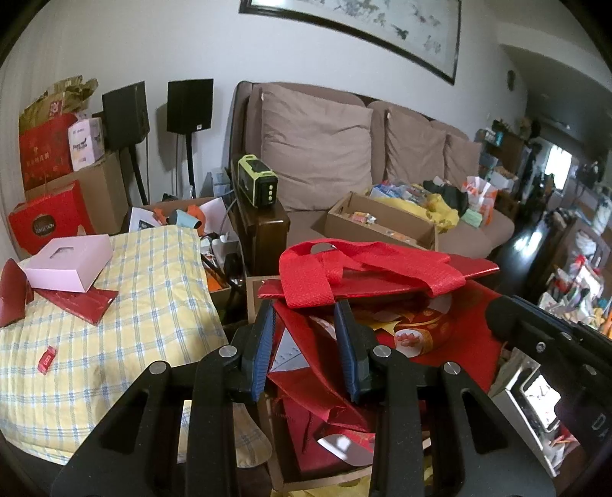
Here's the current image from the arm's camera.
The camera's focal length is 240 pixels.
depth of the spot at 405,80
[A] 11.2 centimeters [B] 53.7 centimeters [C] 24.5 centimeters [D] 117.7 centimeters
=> D
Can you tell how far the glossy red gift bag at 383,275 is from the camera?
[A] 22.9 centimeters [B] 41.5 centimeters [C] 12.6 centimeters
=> C
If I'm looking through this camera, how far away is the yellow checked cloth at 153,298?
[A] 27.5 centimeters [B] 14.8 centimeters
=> A
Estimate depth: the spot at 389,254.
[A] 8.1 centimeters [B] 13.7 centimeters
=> B
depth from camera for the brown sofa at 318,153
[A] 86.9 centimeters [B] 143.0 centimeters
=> A
